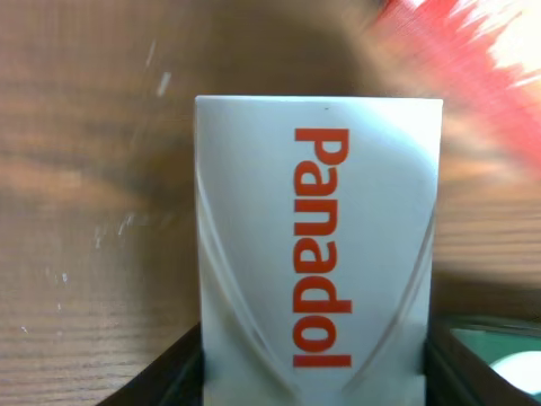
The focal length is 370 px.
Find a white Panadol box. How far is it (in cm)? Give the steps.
Position in the image: (317, 165)
Endpoints: (200, 250), (431, 250)
Span in the image = 431 - 200 = 231 px
Physical span ≈ 4.6 cm
Distance from the camera = focal length · physical span / span in the image = 370 · 4.6 / 231 = 7.4 cm
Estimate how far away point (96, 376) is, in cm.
11.7
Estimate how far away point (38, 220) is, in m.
0.115
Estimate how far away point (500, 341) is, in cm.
11.0
